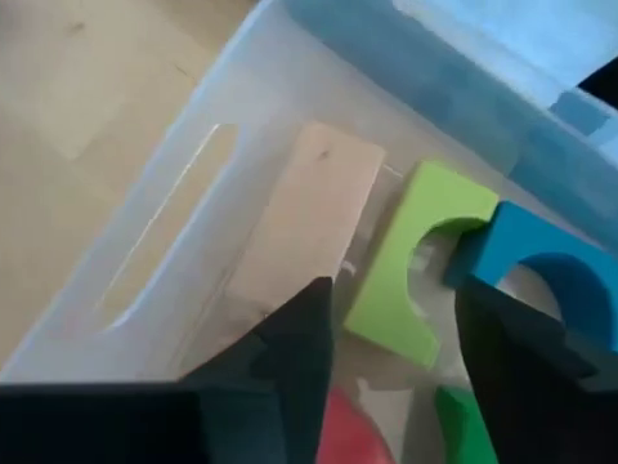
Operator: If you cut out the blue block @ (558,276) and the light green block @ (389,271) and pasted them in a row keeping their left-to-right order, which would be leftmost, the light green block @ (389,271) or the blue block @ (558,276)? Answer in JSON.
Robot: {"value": "the light green block"}
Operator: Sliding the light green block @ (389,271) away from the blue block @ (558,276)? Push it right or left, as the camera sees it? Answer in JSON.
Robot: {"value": "left"}
